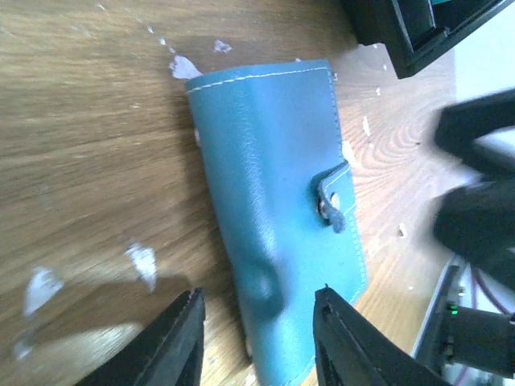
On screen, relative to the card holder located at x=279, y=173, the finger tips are lower.
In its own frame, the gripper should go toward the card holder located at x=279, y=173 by 1 cm to the right and 4 cm up.
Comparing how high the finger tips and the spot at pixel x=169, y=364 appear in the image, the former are higher.
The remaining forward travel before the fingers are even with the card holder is 2 cm.
